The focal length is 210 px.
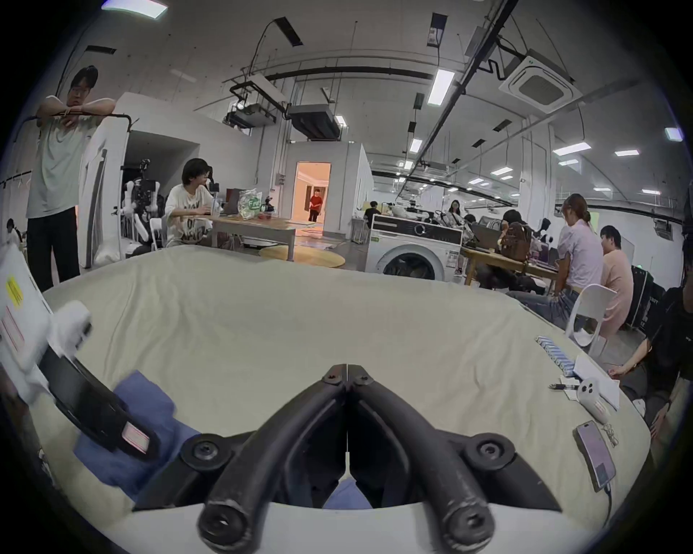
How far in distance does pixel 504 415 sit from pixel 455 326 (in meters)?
0.311

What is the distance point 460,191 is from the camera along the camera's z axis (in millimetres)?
6466

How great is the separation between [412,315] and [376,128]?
758.2 cm

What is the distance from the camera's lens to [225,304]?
474 mm

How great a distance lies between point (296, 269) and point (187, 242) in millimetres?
1298

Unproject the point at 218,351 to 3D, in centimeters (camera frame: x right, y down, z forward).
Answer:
(-23.0, 13.4, 30.8)

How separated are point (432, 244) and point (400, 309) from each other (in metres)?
0.762

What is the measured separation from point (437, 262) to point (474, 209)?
709.4cm

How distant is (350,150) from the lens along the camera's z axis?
18.050ft

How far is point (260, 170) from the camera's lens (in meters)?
5.281

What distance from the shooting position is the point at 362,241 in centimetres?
611.2

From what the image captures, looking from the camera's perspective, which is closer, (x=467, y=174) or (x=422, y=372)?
(x=422, y=372)

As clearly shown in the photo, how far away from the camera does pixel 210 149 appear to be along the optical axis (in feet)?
11.836

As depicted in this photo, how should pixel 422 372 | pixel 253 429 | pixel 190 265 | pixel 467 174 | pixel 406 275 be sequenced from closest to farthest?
pixel 253 429
pixel 422 372
pixel 190 265
pixel 406 275
pixel 467 174

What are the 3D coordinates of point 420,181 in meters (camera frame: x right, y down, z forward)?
(2.672, -3.453, 6.627)

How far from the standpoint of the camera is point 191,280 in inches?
22.73

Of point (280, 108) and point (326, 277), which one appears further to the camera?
point (280, 108)

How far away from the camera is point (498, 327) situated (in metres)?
0.519

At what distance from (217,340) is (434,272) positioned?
124.4cm

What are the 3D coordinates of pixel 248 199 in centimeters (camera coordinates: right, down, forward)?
(-58.8, -46.7, 108.5)

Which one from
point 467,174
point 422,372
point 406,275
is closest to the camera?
point 422,372

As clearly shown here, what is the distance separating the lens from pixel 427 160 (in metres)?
6.675
